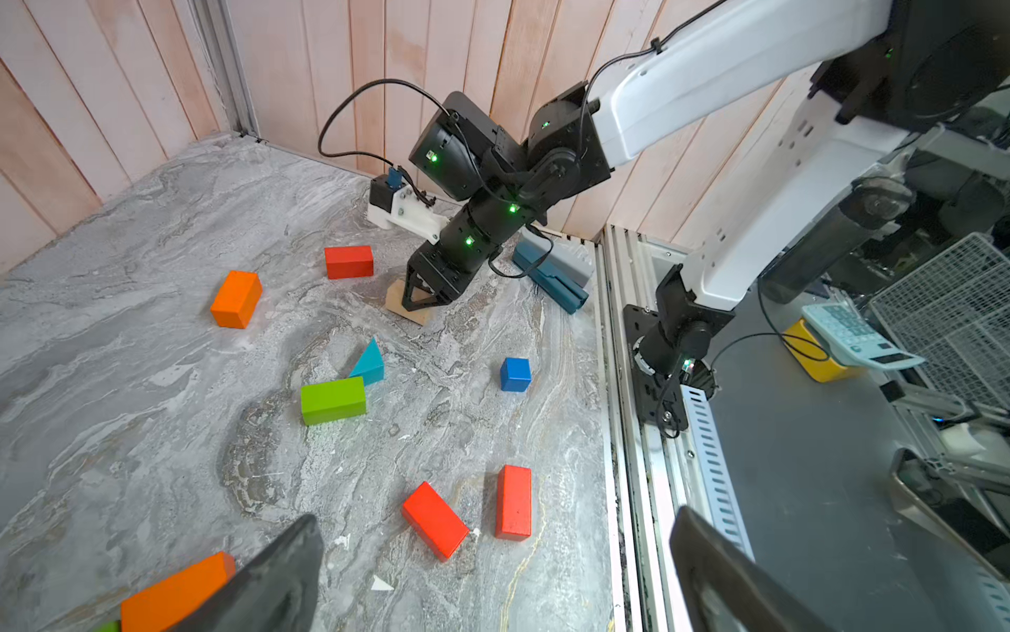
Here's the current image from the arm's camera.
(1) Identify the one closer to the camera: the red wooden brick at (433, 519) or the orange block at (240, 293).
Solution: The red wooden brick is nearer.
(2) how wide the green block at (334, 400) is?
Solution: I'd put it at 37mm.
